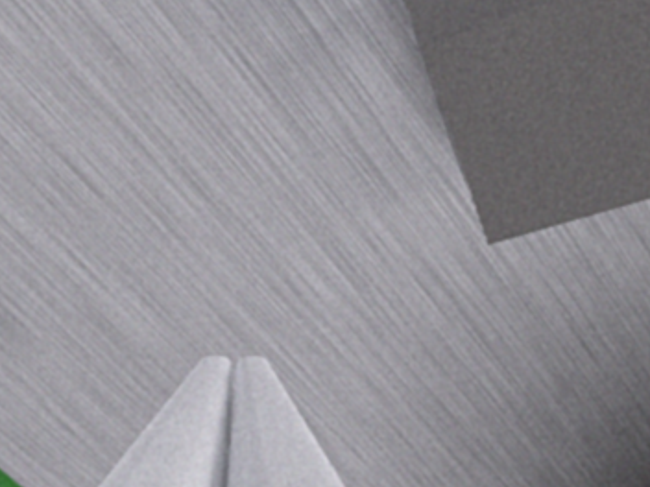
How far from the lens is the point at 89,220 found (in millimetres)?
198

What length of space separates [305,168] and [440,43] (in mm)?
67

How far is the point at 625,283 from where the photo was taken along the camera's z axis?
0.694 ft

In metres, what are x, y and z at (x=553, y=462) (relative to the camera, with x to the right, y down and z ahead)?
(0.067, 0.064, 0.248)

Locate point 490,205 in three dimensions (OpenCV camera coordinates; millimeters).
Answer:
(30, -7, 148)

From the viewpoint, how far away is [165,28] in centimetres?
17.0

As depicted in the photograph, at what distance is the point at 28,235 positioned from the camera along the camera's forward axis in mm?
200

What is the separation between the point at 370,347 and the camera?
22.2 centimetres

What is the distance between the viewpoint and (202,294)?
0.211m

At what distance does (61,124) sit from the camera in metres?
0.182

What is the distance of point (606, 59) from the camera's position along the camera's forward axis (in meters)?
0.133
